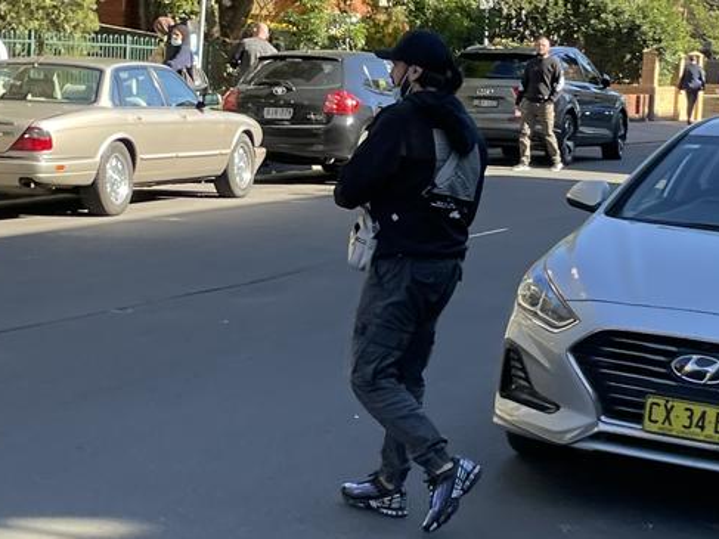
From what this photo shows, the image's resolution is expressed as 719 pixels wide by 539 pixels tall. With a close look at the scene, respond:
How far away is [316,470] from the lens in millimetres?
5568

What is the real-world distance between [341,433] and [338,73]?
1139cm

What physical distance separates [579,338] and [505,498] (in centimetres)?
75

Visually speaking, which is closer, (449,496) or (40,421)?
(449,496)

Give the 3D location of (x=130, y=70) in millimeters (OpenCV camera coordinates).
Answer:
(-2350, -2047, 13774)

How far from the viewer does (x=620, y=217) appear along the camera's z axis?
6.10 m

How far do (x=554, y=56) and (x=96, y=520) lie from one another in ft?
53.8

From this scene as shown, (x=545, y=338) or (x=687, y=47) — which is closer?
(x=545, y=338)

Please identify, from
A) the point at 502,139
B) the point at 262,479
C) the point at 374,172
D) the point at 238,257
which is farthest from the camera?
the point at 502,139

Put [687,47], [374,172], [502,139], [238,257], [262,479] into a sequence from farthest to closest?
[687,47], [502,139], [238,257], [262,479], [374,172]

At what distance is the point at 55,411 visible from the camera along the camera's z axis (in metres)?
6.29

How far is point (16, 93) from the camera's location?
43.0 feet

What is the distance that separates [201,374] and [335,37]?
69.9ft

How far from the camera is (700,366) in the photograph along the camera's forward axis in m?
4.83

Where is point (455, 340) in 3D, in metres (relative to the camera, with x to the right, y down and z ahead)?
(0.59, 0.44, 8.20)

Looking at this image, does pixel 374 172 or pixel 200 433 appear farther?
pixel 200 433

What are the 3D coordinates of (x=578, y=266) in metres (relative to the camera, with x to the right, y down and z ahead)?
(0.89, -0.01, 5.42)

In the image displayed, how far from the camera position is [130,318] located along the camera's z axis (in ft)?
27.7

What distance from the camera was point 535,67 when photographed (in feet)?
63.9

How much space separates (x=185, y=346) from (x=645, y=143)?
23.2 meters

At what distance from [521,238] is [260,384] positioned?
6.10 meters

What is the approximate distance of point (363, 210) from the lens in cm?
479

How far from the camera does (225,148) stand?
14857 millimetres
